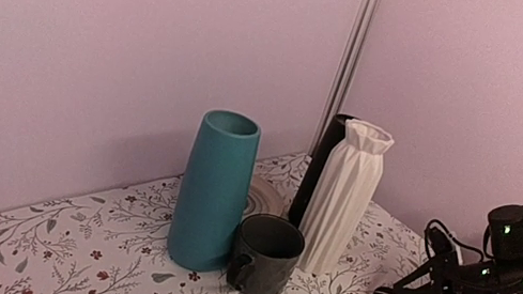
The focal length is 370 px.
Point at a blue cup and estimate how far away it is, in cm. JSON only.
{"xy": [216, 181], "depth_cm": 42.5}
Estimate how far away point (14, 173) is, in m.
0.459
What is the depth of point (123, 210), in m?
0.565
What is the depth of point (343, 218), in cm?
50.2
